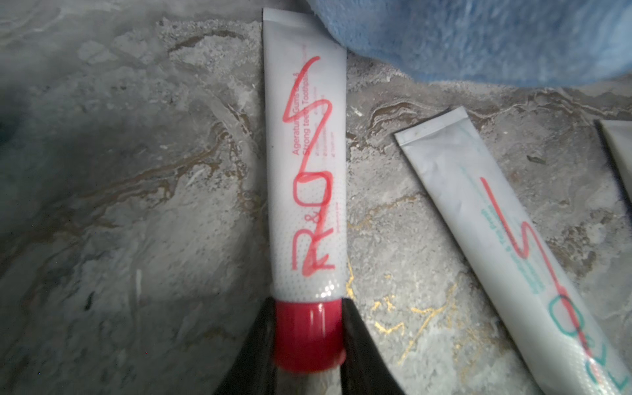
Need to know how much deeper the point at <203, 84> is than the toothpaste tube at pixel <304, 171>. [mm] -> 20 millimetres
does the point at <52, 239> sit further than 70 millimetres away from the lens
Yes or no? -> yes
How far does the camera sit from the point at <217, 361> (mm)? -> 93 millimetres
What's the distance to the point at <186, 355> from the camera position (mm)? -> 91 millimetres
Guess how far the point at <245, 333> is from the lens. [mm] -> 96 millimetres
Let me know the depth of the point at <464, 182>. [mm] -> 116 millimetres
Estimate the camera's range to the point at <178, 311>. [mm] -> 94 millimetres
